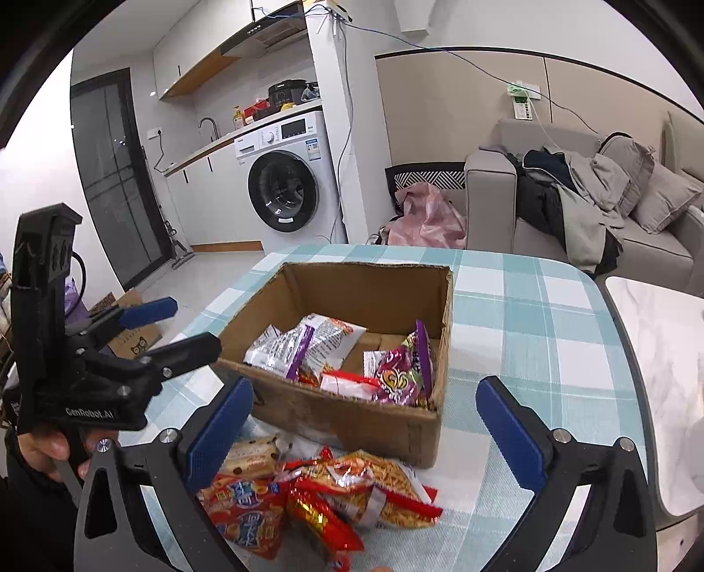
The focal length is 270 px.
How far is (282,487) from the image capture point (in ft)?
0.601

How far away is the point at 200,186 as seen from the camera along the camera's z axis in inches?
81.35

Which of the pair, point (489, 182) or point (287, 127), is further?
point (287, 127)

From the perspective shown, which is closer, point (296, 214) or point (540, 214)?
point (540, 214)

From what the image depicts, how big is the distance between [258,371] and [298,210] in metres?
1.666

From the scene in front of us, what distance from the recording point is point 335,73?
1137 millimetres

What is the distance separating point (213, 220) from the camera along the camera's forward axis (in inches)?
89.45

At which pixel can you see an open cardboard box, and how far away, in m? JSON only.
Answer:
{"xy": [352, 418], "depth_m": 0.200}

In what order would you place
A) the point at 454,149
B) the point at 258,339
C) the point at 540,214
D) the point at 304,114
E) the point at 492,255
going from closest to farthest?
the point at 258,339, the point at 492,255, the point at 540,214, the point at 304,114, the point at 454,149

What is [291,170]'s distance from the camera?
1.563 metres

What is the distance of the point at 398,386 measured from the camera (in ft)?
0.833

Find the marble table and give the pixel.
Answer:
(660,352)

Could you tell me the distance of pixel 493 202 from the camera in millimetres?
1080

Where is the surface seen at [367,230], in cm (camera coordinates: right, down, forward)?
(2.3, -48.0, 174.5)

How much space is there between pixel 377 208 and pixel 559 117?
159.4cm

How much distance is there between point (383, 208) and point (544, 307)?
1668 millimetres

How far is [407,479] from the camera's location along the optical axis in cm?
17.1

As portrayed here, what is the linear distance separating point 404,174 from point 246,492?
2.095 metres

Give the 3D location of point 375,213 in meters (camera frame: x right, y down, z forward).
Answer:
(0.075, -0.619, 1.785)
